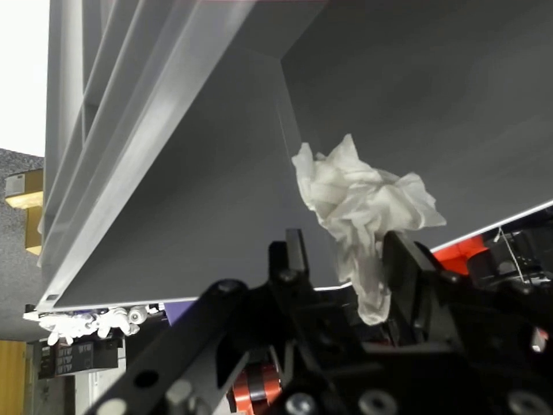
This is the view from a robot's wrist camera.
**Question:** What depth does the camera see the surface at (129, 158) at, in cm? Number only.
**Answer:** 16.0

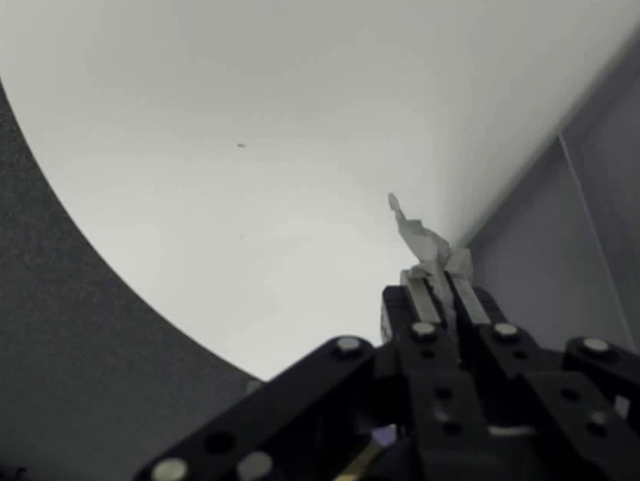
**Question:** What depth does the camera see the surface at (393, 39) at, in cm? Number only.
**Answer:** 40.5

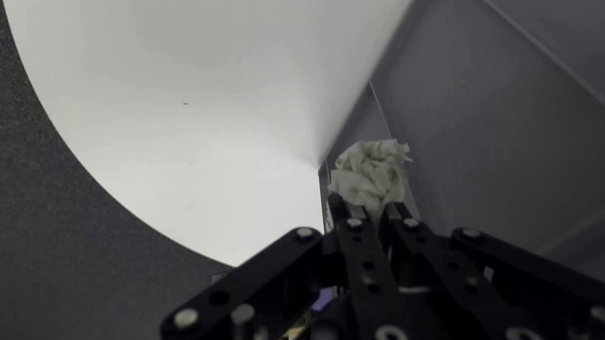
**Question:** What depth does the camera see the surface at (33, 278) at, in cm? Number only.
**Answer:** 237.4

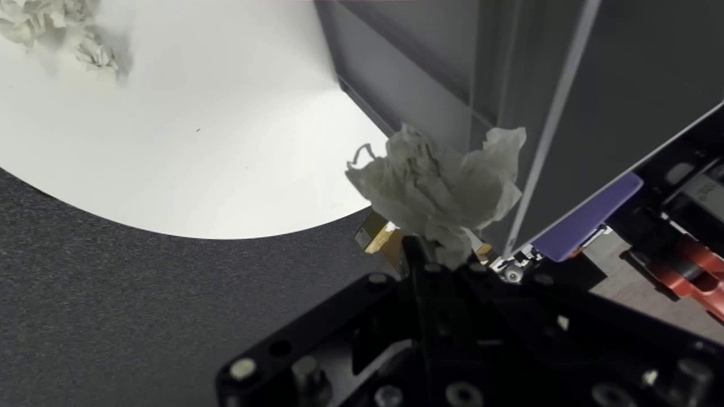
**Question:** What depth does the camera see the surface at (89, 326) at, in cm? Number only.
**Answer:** 191.2

